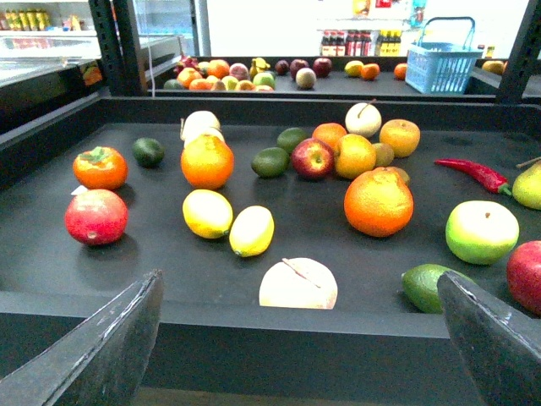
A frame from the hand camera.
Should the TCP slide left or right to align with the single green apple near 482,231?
Right
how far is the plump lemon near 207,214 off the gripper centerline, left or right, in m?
0.099 m left
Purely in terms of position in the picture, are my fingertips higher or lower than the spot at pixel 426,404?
Higher
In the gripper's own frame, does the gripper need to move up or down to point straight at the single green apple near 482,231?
Down
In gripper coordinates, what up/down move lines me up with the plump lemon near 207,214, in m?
0.181 m down
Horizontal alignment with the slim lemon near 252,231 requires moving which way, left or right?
Left
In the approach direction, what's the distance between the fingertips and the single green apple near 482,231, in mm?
274 mm
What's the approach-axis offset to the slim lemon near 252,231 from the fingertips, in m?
0.301 m
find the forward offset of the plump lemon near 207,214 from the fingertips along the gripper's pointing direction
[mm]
336 mm
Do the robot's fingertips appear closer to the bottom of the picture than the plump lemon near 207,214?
Yes
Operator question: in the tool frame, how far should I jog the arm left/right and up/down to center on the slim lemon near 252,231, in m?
0.034 m left / 0.186 m down
